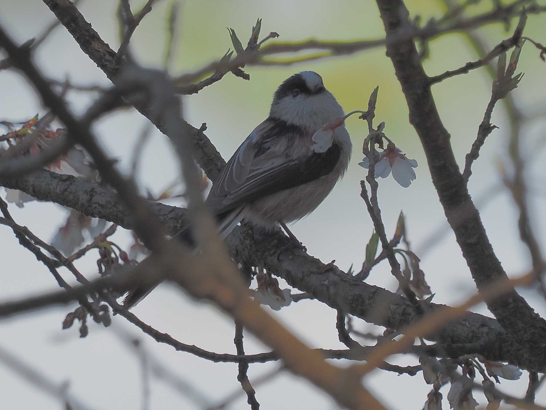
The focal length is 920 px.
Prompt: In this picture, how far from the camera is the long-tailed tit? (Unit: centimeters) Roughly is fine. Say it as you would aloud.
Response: Thirty-nine centimetres.

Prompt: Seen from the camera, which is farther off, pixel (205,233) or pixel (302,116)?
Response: Pixel (302,116).

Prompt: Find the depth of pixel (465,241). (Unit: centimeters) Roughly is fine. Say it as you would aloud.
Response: Twenty-seven centimetres.

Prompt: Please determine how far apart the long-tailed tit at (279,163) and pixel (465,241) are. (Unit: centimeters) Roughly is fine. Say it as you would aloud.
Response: Fourteen centimetres.

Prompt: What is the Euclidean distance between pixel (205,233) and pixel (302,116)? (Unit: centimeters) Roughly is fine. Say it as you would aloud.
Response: Twenty-three centimetres.

